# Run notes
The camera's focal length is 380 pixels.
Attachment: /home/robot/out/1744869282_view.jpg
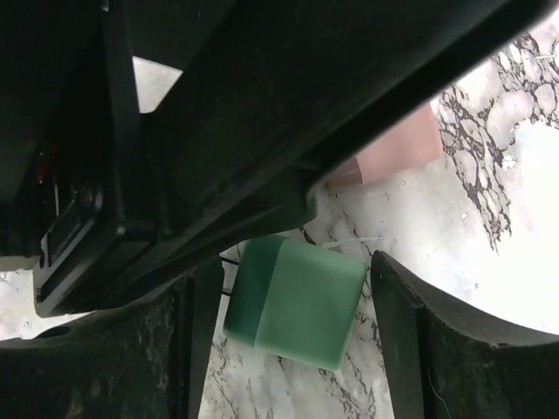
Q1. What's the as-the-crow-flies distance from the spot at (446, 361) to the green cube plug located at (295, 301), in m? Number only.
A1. 0.072

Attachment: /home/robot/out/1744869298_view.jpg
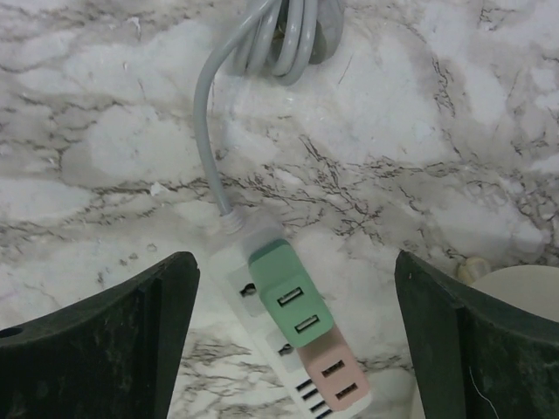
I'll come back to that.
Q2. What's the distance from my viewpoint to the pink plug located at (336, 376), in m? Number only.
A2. 0.198

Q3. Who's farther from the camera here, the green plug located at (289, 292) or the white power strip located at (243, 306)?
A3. white power strip

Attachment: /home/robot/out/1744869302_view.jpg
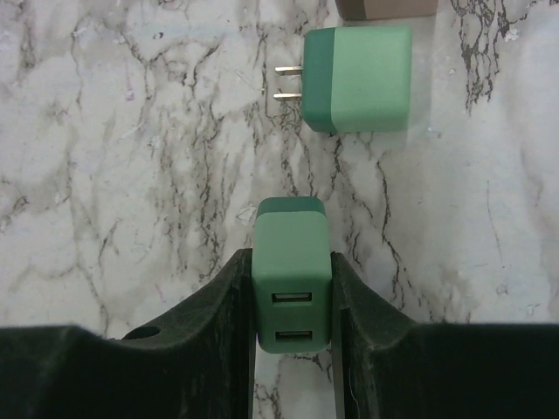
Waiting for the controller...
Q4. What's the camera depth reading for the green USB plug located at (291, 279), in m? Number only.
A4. 0.118

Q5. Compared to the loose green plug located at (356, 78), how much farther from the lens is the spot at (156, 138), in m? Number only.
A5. 0.063

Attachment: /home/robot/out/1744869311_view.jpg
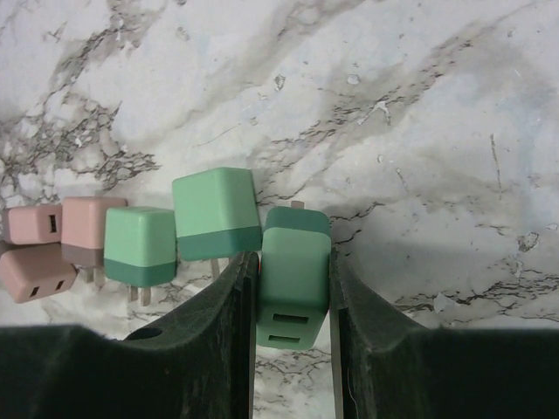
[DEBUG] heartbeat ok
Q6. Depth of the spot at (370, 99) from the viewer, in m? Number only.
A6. 0.172

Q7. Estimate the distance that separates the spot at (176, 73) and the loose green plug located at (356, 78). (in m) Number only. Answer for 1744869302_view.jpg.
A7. 0.110

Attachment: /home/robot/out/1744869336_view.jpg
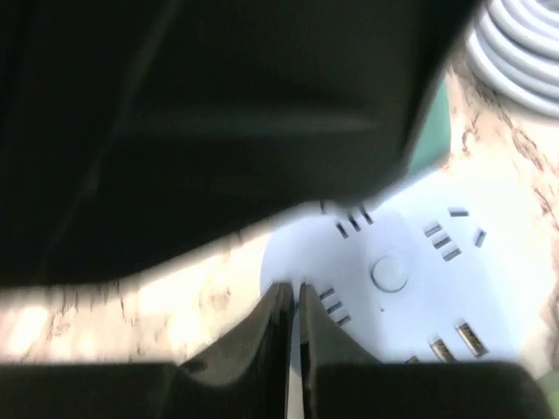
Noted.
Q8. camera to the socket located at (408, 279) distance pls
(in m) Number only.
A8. 0.160

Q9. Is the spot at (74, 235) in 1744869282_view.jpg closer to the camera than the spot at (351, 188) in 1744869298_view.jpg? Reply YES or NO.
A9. YES

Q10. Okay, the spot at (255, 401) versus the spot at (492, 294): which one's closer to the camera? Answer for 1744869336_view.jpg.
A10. spot at (255, 401)

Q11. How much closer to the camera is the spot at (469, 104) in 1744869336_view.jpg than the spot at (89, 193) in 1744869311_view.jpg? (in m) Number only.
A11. 0.097

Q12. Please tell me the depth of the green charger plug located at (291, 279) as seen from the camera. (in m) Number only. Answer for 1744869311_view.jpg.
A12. 0.135

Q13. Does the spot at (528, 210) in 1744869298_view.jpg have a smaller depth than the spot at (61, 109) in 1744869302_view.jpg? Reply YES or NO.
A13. NO

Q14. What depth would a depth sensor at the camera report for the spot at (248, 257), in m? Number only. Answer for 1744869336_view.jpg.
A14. 0.190

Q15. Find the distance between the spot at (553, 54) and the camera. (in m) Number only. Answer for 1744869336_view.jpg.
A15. 0.180

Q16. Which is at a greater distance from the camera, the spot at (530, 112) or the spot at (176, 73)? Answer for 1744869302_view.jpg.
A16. spot at (176, 73)

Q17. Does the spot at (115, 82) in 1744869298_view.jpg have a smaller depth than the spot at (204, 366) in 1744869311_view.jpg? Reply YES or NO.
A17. NO

